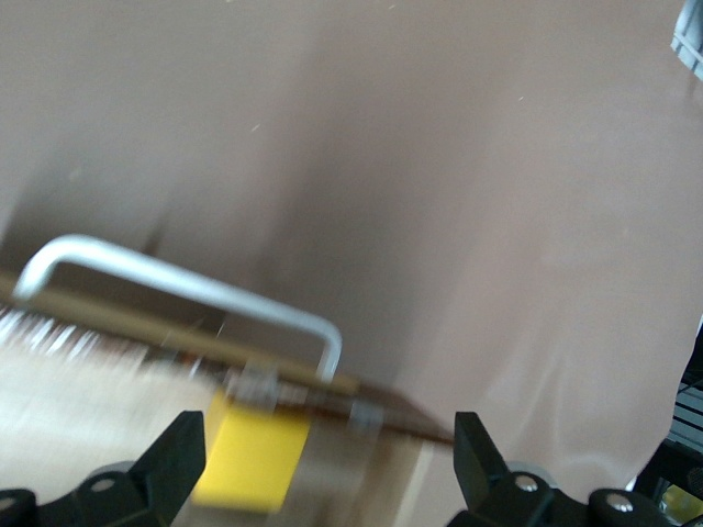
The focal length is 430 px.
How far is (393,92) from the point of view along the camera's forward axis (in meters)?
0.418

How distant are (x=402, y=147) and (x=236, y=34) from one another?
0.182 metres

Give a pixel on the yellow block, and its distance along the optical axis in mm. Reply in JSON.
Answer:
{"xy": [254, 462], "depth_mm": 250}

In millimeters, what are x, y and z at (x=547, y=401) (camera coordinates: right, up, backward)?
(244, -169, -536)

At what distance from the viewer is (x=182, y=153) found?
0.358 metres

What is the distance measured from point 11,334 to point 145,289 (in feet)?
0.509

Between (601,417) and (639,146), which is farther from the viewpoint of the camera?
(601,417)

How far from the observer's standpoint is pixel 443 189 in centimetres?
45.2

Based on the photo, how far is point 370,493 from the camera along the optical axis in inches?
12.71

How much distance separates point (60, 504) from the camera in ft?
0.345

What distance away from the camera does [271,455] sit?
254mm

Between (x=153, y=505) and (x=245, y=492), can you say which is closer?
(x=153, y=505)

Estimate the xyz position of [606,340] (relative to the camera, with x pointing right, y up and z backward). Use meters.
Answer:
(0.336, -0.097, -0.564)

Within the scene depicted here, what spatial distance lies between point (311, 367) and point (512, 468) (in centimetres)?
30.1

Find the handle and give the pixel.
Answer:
(186,288)

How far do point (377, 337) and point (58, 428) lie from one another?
0.277 m

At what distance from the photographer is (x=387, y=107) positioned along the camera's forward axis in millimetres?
417

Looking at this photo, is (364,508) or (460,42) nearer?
(364,508)

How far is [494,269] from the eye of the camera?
487 mm
